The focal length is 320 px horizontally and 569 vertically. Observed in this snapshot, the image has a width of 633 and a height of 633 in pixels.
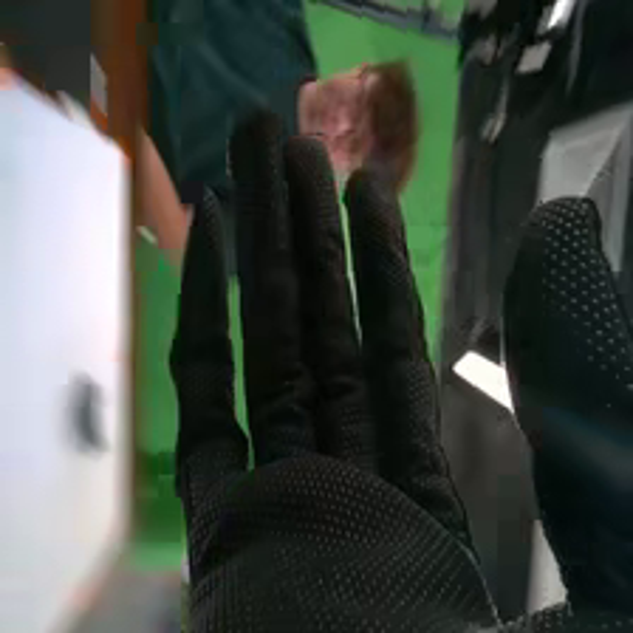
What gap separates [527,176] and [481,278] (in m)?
0.681

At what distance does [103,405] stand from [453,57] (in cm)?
174.4

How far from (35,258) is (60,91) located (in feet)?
0.304

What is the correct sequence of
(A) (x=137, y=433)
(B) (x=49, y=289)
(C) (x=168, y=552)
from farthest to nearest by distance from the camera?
(C) (x=168, y=552) > (A) (x=137, y=433) > (B) (x=49, y=289)

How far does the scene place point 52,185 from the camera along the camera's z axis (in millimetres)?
288

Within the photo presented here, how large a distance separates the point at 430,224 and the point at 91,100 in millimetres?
1532

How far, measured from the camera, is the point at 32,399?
0.273 m

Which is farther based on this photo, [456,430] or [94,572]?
[456,430]

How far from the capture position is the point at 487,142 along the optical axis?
2.824 meters

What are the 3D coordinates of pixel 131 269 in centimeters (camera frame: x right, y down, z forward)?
(-26.8, -3.6, 45.3)

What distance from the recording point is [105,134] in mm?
374

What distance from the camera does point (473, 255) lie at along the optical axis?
3009 mm

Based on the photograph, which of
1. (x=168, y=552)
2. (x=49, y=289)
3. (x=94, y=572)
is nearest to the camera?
(x=49, y=289)

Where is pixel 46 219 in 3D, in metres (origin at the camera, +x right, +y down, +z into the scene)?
(-0.244, -0.048, 0.283)

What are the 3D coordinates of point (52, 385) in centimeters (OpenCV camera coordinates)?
(-25.1, 3.8, 29.7)

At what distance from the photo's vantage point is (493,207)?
113.37 inches

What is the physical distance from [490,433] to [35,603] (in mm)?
2853

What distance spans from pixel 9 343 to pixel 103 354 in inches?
5.40

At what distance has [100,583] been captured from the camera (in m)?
0.395

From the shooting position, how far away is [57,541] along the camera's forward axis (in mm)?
312

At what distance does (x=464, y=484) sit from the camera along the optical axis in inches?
104.00

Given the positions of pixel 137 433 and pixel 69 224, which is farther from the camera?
pixel 137 433

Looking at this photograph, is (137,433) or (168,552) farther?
(168,552)
